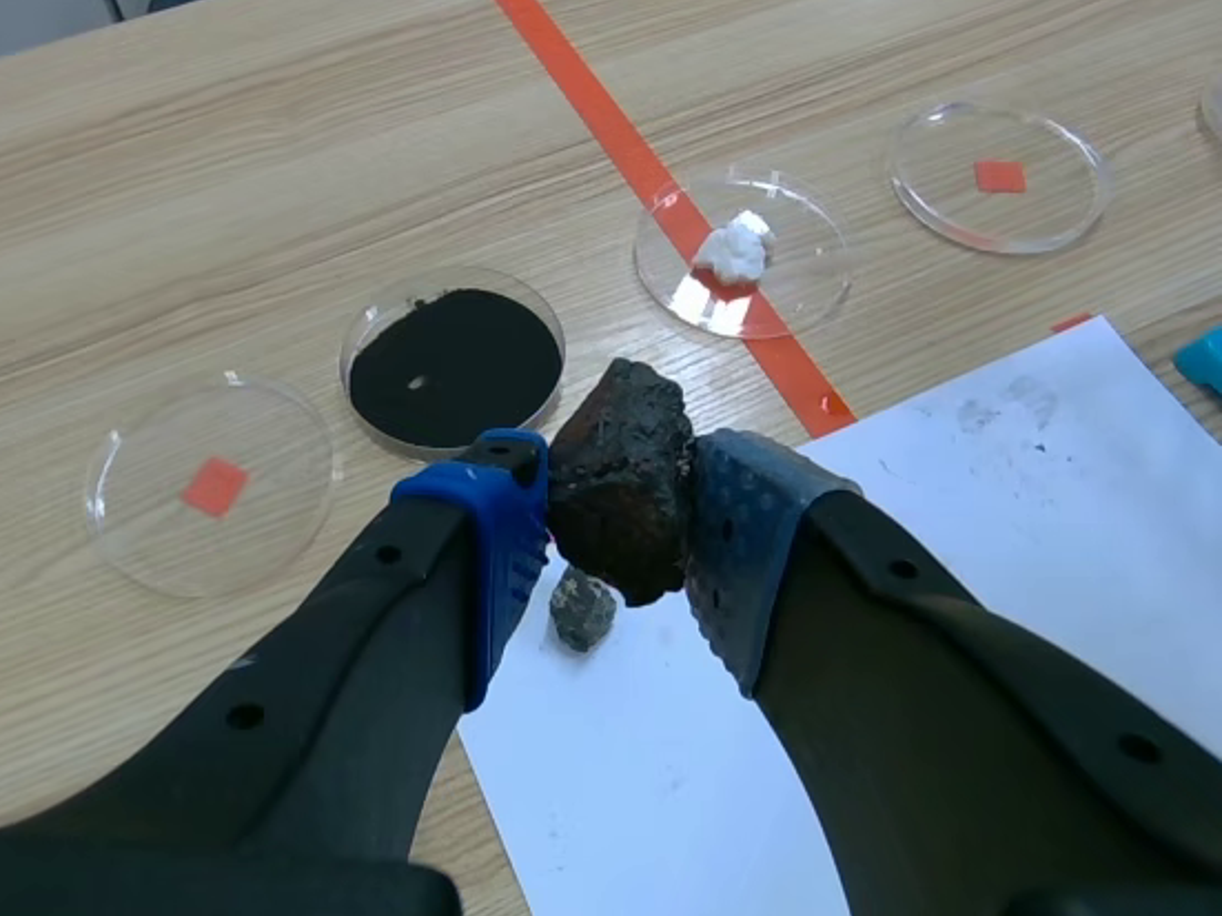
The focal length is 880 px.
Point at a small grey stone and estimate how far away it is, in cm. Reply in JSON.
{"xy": [579, 611], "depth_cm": 28.0}
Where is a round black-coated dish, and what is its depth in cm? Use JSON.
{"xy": [453, 369], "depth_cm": 34.4}
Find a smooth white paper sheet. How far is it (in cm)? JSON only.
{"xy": [1045, 524], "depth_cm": 30.6}
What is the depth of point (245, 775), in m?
0.071
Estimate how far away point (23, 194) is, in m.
0.405
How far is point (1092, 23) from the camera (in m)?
0.442
